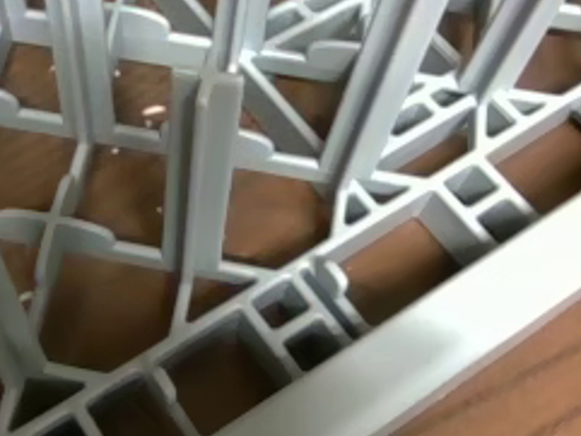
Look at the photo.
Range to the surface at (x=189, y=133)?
About 6.2in

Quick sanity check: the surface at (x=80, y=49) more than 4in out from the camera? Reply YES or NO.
YES

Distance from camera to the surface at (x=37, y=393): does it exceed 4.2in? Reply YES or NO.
YES

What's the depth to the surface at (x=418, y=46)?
About 7.2in

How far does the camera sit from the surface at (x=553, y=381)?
About 8.9in

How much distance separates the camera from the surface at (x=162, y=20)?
About 9.5in

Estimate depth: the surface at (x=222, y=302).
About 8.5in

